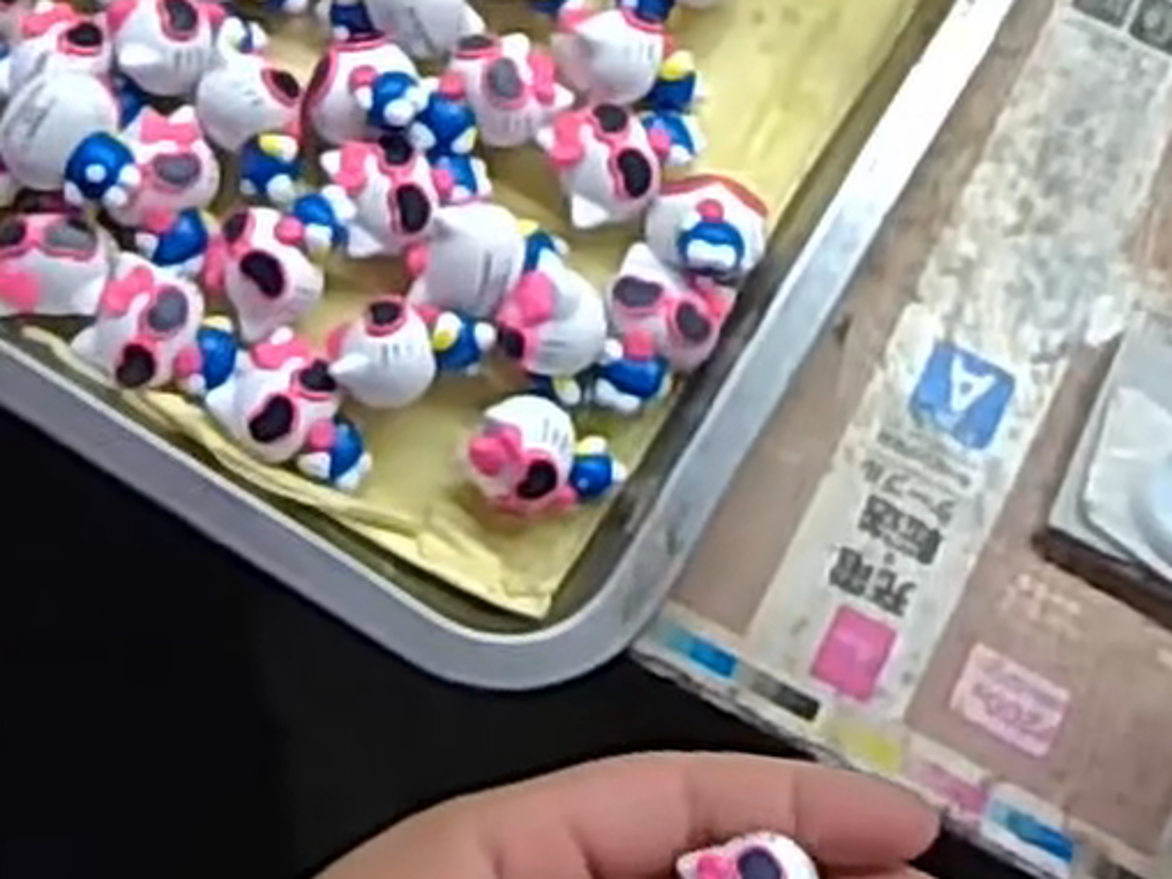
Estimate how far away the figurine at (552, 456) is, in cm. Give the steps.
Opposite edges: (462, 466), (620, 466)
Actual size ~ 3.3 cm
Size in the image = 620 - 462 = 158 px
Focal length ~ 1820 px
Depth = focal length * actual size / size in the image = 1820 * 3.3 / 158 = 38.0 cm
